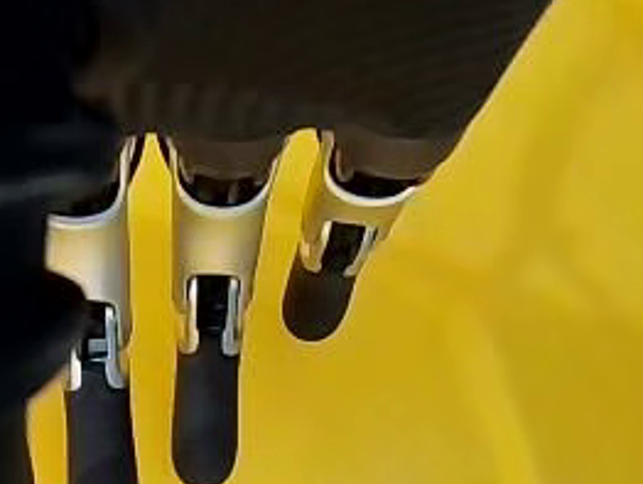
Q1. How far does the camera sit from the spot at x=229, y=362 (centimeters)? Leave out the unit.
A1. 15.0

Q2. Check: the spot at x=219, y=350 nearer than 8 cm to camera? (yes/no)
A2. No

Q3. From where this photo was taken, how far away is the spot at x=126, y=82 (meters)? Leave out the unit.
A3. 0.067

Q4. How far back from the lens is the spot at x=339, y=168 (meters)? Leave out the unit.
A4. 0.119

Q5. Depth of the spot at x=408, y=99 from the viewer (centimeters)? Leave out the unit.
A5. 8.2

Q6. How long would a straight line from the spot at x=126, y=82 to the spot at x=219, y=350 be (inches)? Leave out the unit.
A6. 3.4

